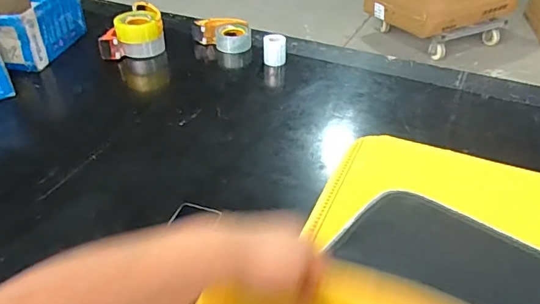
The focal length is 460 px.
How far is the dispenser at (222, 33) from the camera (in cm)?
133.0
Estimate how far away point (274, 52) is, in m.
1.21
